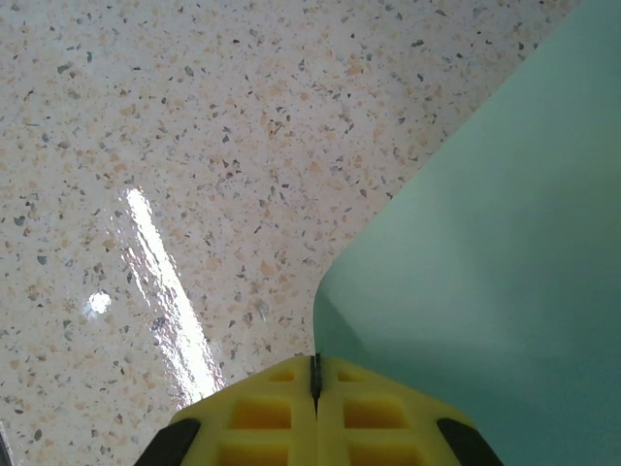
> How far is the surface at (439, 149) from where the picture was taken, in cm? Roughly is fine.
About 13 centimeters.
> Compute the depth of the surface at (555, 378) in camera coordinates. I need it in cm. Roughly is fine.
11 centimeters or so.
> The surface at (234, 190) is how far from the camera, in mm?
It's 131 millimeters away.
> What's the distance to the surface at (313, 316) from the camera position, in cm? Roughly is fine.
12 centimeters, roughly.
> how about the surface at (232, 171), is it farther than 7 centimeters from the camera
Yes
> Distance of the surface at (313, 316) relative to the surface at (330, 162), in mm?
About 52 millimeters apart.
